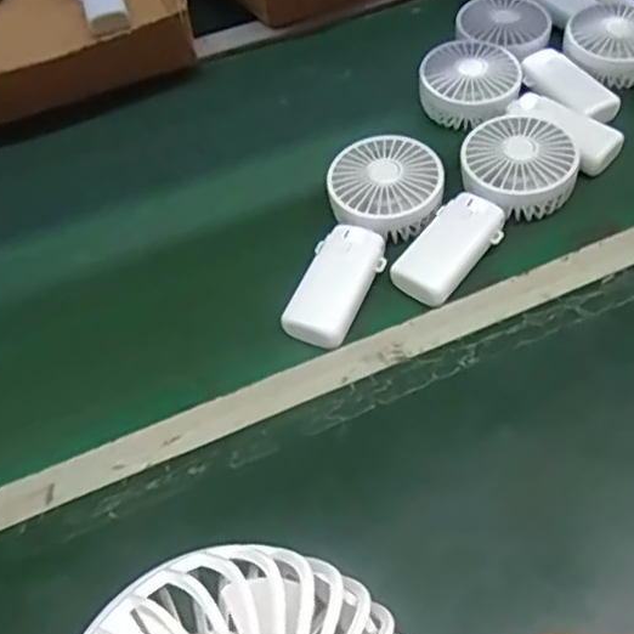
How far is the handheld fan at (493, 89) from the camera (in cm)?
62.3
